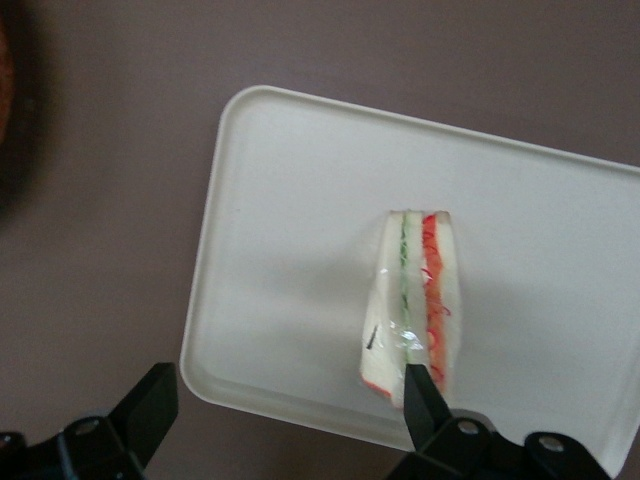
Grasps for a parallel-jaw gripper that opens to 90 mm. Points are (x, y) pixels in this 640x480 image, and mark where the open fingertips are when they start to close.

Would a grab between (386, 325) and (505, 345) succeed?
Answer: No

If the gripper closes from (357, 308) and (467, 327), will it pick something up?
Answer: Yes

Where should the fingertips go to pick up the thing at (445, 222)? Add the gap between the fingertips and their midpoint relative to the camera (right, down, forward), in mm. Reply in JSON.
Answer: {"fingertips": [[354, 293], [473, 314]], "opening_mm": 88, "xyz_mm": [67, 43, 284]}

